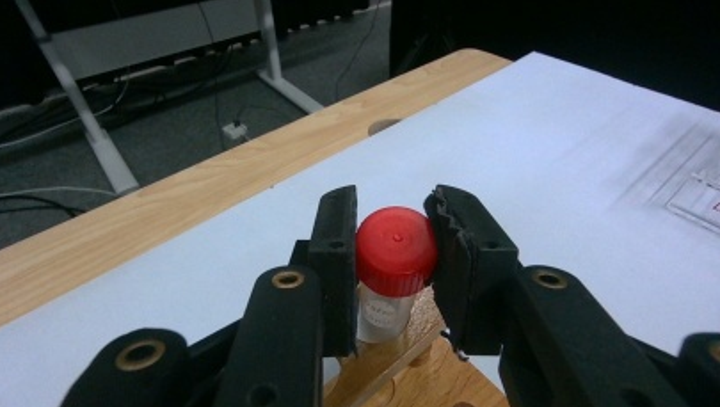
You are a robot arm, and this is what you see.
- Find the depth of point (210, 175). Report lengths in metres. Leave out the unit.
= 0.352
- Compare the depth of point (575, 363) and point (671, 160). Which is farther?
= point (671, 160)
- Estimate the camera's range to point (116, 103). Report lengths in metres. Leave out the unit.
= 1.606
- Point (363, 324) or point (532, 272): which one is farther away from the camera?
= point (363, 324)
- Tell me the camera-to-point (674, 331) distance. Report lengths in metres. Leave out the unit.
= 0.218
